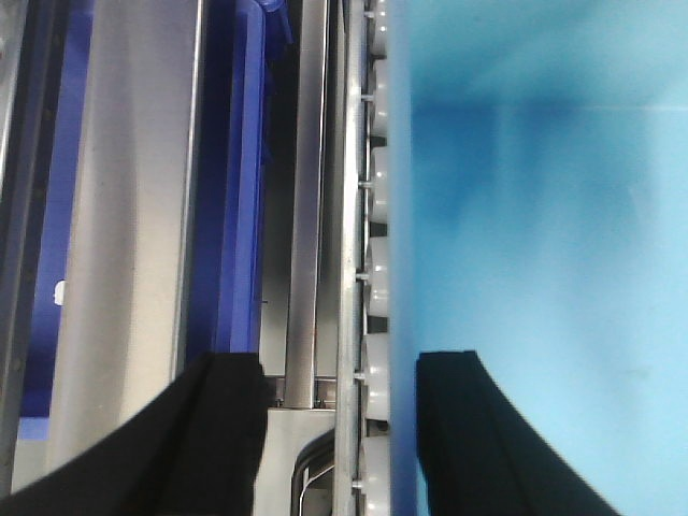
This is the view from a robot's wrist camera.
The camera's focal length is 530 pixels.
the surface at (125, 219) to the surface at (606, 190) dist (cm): 18
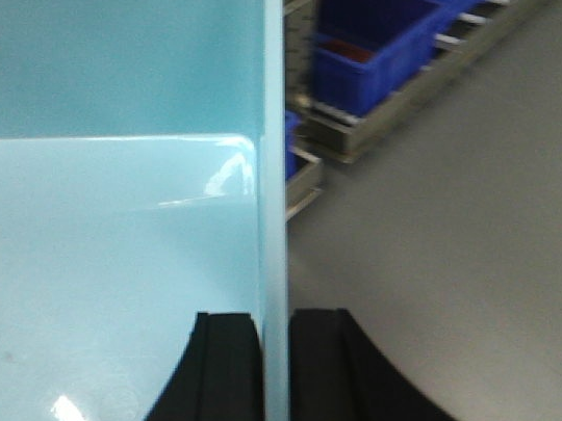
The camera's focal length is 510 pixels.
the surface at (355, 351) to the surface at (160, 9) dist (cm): 19
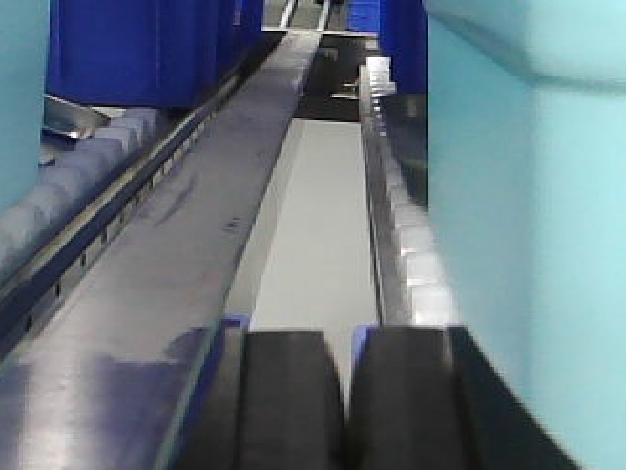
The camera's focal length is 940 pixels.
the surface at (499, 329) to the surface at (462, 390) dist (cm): 17
